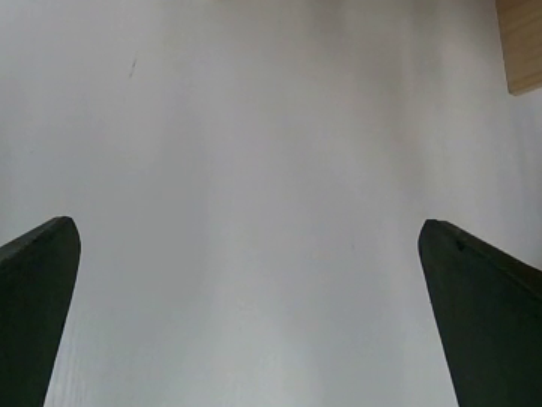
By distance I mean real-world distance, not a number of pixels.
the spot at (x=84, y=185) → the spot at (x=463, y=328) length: 11.0 inches
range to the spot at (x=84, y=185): 14.0 inches
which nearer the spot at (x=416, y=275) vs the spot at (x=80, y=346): The spot at (x=80, y=346)
